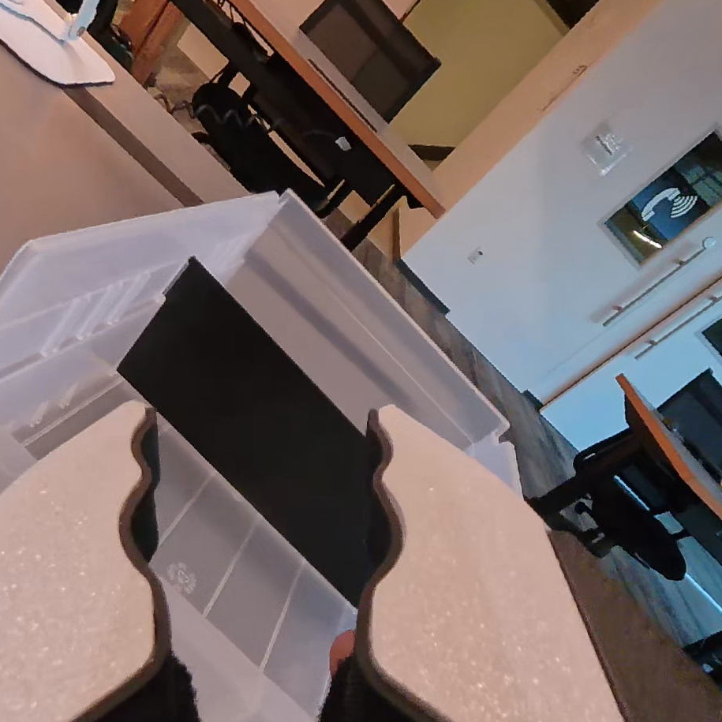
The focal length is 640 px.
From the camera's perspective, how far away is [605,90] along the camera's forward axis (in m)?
4.59

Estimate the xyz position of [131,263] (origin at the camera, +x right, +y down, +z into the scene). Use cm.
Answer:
(-8.7, -3.4, 23.0)

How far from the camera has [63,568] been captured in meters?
0.08

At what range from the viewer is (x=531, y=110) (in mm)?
4988

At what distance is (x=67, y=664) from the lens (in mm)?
63

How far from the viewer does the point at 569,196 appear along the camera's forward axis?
4821mm

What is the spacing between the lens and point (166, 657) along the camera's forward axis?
0.07 m

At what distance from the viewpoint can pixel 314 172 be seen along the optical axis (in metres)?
2.39

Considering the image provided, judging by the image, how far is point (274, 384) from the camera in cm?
30.3

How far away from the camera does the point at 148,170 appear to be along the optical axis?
1.821 feet
